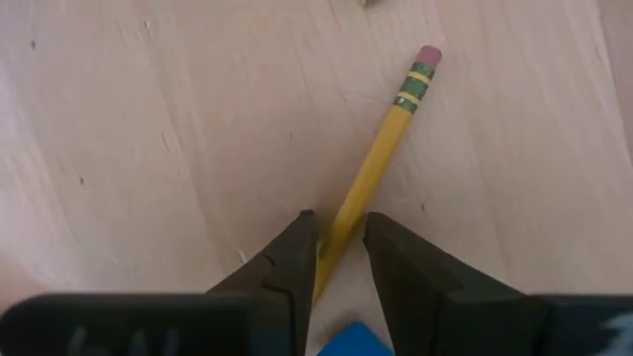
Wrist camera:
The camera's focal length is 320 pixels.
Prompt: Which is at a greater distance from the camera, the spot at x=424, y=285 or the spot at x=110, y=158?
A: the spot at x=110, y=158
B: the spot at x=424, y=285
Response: A

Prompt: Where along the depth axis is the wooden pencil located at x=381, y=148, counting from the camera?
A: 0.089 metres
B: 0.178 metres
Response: A

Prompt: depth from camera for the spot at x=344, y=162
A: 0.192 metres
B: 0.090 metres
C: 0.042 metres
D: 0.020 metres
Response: B

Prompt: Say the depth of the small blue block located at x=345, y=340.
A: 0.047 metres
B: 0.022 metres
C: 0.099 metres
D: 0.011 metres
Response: C

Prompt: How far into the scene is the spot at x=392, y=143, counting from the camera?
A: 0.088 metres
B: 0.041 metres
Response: A

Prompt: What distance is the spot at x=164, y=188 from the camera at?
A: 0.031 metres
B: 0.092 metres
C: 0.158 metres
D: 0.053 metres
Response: B

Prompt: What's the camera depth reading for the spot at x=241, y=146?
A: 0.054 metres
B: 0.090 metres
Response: B

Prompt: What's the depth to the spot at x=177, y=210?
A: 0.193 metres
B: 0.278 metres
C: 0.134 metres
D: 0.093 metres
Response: D

